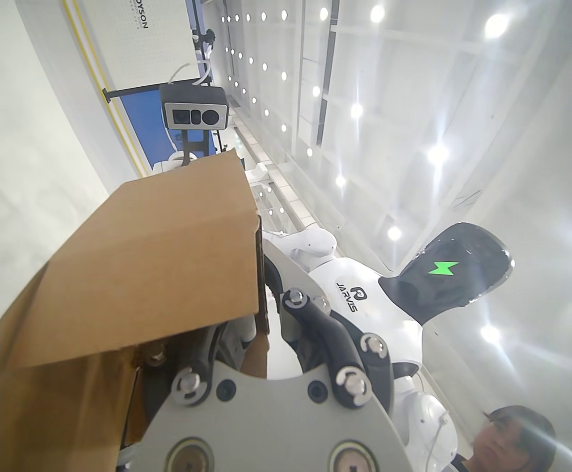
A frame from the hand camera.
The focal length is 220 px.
the spot at pixel x=60, y=177 depth estimate - 0.39 metres.
the spot at pixel x=140, y=94 depth (from camera) - 2.28 metres.
closer to camera (the spot at pixel x=407, y=321 vs the spot at pixel x=208, y=124) - The spot at pixel x=208, y=124.
depth of the spot at pixel x=482, y=138 - 3.18 metres.
